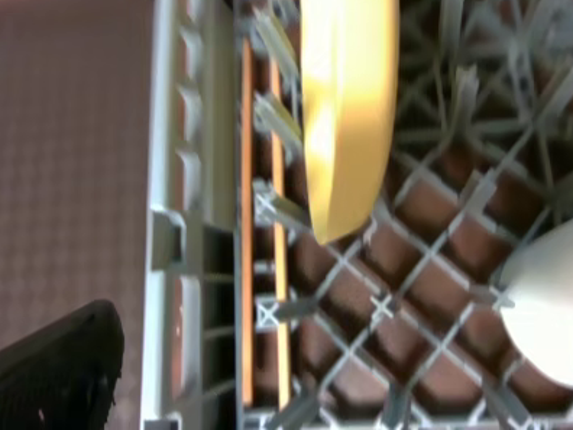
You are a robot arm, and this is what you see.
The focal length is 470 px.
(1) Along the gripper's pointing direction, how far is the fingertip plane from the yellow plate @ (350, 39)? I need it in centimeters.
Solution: 7.3 centimeters.
